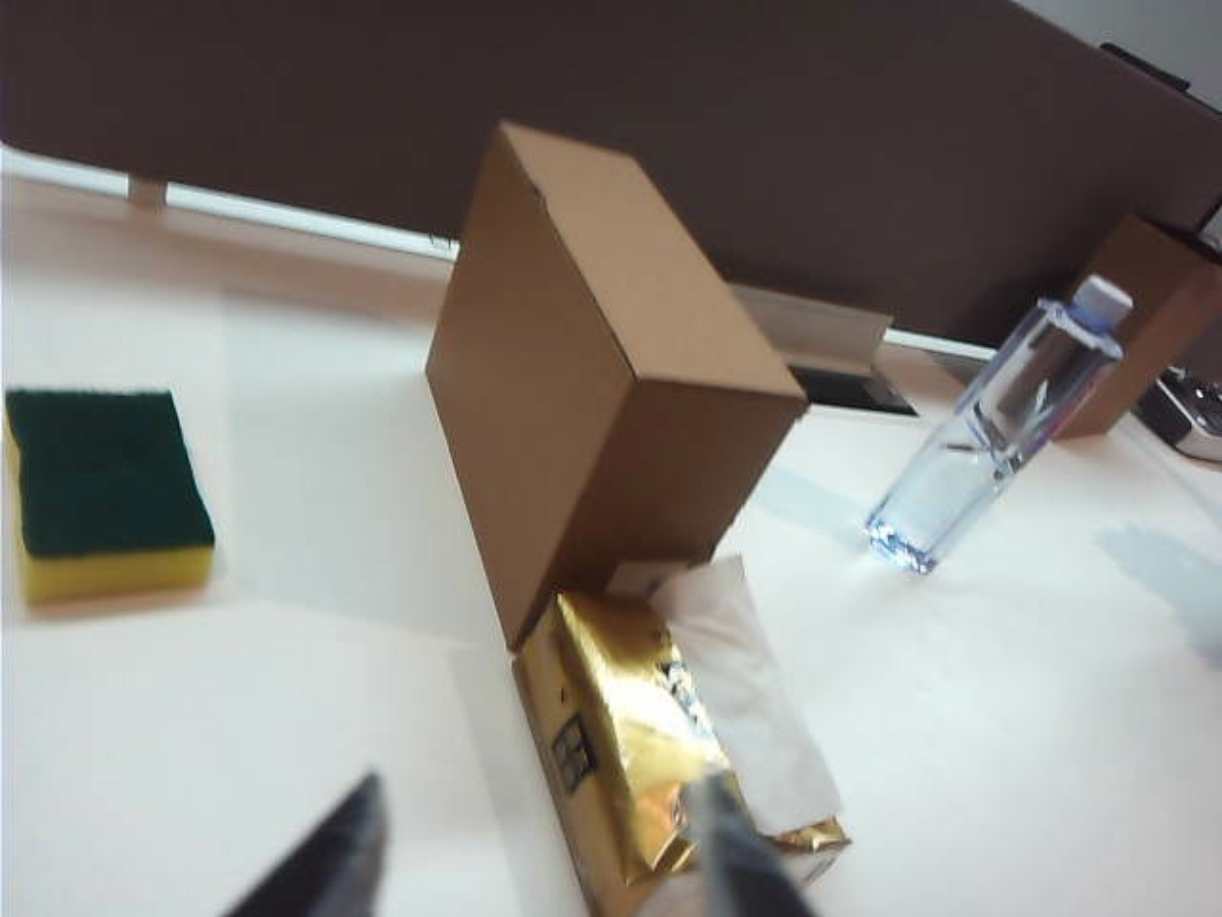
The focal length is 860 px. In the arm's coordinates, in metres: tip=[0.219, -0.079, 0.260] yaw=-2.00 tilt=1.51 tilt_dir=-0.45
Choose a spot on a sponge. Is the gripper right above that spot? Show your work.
Sponge: at (107, 495)
Where the gripper would land: below the image
Error right in the image: about -0.158 m
Error up in the image: about 0.244 m
Image right, in the arm's axes = (cos(yaw), sin(yaw)) = (cos(-2.00), sin(-2.00)) = (-0.416, -0.909)
Image up, in the arm's axes = (-sin(yaw), cos(yaw)) = (0.909, -0.416)
Move = error right * image right + error up * image up = -0.158 * (-0.416, -0.909) + 0.244 * (0.909, -0.416) = (0.288, 0.042) m
Goal = tip + move = (0.219, -0.079) + (0.288, 0.042) = (0.507, -0.037) m
Length of the move = sqrt(0.288^2 + 0.042^2) = 0.291 m
Lined up (within 0.02 m)? 0.291 >= 0.02, so no
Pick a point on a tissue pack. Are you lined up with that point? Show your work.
Tissue pack: at (667, 753)
Where the gripper would land: below the image
Error right in the image: about 0.094 m
Error up in the image: about 0.173 m
Image right, in the arm's axes = (cos(yaw), sin(yaw)) = (cos(-2.00), sin(-2.00)) = (-0.416, -0.909)
Image up, in the arm's axes = (-sin(yaw), cos(yaw)) = (0.909, -0.416)
Move = error right * image right + error up * image up = 0.094 * (-0.416, -0.909) + 0.173 * (0.909, -0.416) = (0.118, -0.157) m
Goal = tip + move = (0.219, -0.079) + (0.118, -0.157) = (0.337, -0.236) m
Length of the move = sqrt(0.118^2 + (-0.157)^2) = 0.196 m
Lined up (within 0.02 m)? 0.196 >= 0.02, so no
